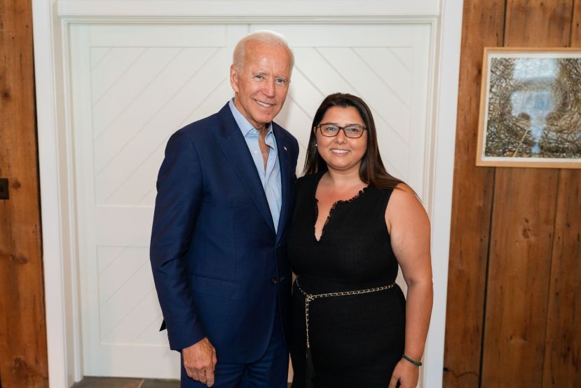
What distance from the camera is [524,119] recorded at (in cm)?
211

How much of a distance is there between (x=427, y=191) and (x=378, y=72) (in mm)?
675

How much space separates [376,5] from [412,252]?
135 cm

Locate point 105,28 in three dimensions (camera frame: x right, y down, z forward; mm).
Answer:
(-984, -879, 2314)

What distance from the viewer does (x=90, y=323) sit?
8.25 ft

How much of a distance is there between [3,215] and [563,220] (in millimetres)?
2861

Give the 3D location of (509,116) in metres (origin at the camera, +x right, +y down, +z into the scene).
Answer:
(1.07, -0.38, 2.12)

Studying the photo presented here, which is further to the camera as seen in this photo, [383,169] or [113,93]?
[113,93]

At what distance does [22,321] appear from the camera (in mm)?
2352

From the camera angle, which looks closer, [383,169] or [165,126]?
[383,169]

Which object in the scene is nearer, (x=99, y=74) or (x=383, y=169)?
(x=383, y=169)

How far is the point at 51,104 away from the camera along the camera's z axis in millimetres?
2201

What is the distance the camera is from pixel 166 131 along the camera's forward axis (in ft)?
7.79

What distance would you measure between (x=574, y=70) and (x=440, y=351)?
1.53m

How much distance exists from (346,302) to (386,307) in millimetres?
137

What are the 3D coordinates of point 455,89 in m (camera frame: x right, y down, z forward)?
(0.80, -0.51, 2.11)

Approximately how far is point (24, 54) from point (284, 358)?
6.35 feet

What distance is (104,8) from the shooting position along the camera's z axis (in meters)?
2.19

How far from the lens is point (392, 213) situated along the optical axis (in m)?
1.40

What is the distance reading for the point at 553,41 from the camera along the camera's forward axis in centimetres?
207

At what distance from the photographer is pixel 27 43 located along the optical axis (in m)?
2.17
